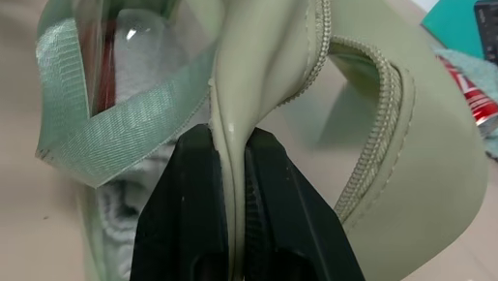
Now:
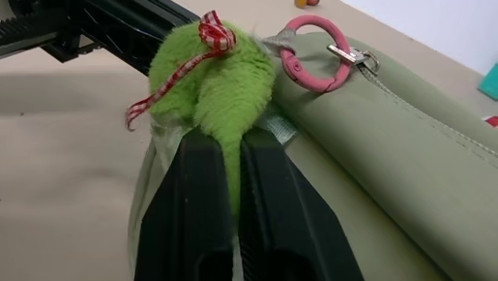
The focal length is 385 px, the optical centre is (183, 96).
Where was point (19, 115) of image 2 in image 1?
out of view
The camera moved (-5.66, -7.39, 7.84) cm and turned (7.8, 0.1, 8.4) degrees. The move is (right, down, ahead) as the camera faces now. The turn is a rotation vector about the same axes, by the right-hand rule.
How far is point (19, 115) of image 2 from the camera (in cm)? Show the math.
Same point in image 1: out of view, so can't triangulate
Depth by eye ≈ 29.7 cm
